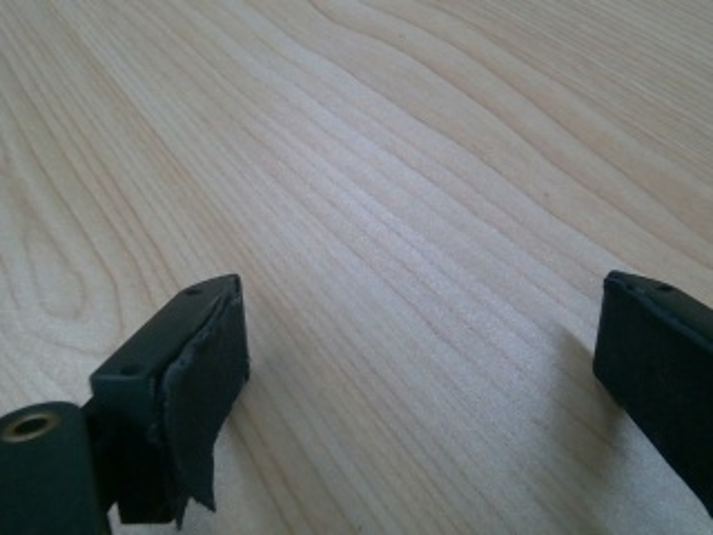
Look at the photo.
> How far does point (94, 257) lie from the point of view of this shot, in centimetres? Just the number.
12.3
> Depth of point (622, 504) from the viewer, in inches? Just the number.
3.7
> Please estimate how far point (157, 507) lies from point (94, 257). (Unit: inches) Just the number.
3.1
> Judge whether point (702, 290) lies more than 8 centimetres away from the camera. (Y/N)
Y
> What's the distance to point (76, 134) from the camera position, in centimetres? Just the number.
14.2
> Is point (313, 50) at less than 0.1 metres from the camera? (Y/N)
N
